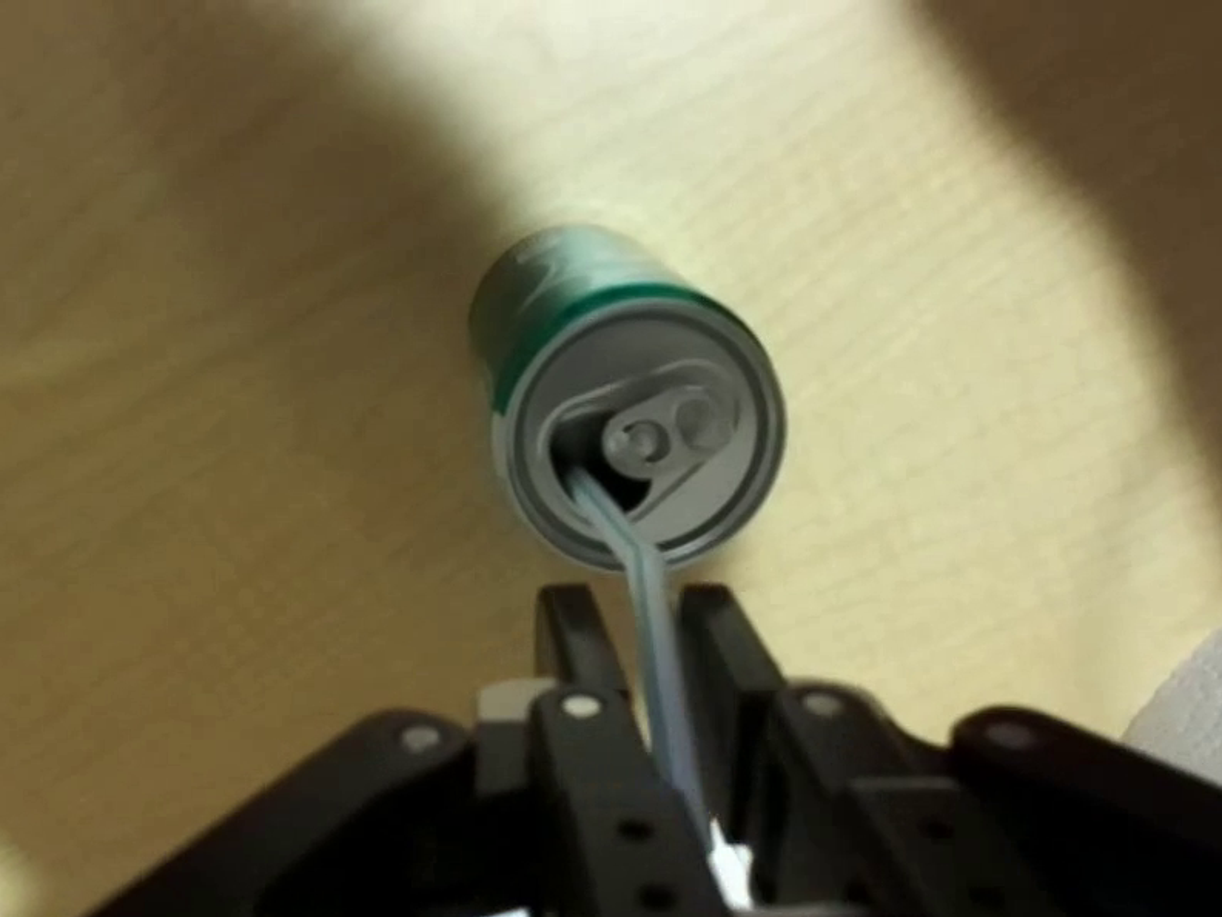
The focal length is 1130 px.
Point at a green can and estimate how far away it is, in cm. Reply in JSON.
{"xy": [629, 386], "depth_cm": 21.0}
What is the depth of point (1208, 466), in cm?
32.8
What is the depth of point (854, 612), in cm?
34.3
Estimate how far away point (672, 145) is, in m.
0.29
